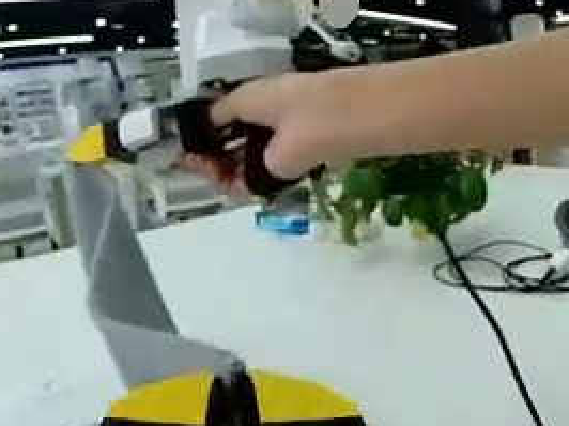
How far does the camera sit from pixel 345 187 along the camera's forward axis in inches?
36.56

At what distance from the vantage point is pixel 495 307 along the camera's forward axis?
671mm

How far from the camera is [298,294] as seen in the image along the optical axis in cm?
79.0

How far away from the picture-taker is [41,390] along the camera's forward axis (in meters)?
0.499

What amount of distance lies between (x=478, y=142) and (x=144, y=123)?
0.206 meters

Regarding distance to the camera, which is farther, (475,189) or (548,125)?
(475,189)

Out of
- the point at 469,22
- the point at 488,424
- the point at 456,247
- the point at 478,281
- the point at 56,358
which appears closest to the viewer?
the point at 488,424

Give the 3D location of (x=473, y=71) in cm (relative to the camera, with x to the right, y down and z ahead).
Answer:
(10.0, -7.1, 21.4)

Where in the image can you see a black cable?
(523,377)

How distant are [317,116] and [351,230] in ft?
2.249

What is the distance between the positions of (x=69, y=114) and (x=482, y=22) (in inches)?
131.57

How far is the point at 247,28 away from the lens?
0.927 feet

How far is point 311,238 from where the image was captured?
42.52 inches

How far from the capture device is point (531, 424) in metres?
0.398

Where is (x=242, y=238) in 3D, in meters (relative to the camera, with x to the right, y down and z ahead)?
(-0.103, 0.064, 1.120)

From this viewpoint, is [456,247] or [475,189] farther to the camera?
[456,247]

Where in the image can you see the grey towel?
[118, 292]

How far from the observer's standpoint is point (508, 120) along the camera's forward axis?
8.36 inches

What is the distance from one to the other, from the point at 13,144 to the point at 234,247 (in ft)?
8.408
